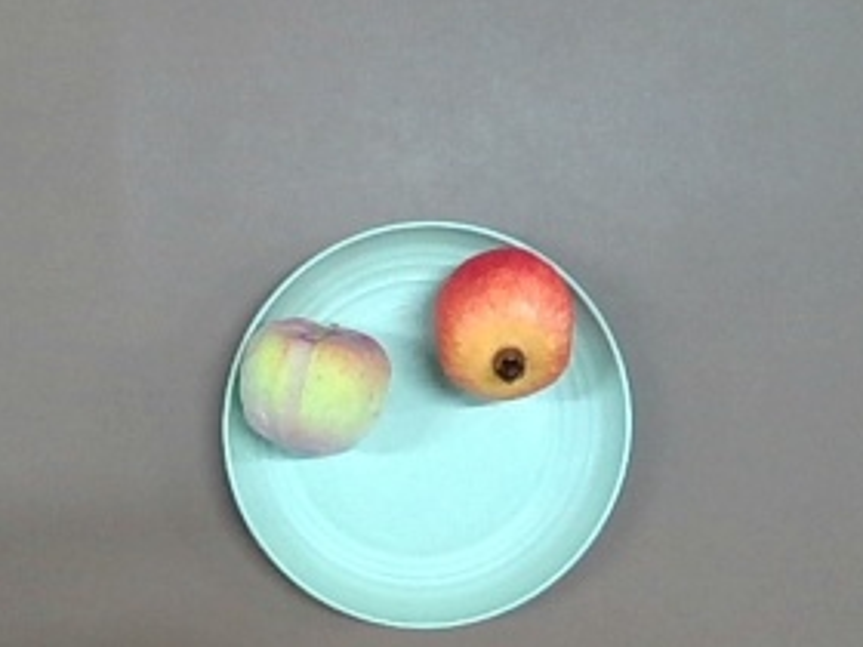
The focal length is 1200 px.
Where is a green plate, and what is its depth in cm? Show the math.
Position in the image: (466, 500)
Endpoints: (223, 425), (630, 425)
Size in pixels = 630 − 223 = 407 px
Actual size ≈ 22.8 cm
Distance from the camera = focal length × actual size / size in pixels = 1200 × 22.8 / 407 = 67.2 cm
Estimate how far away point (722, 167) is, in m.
0.668
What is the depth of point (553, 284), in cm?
60.6
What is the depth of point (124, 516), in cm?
69.2
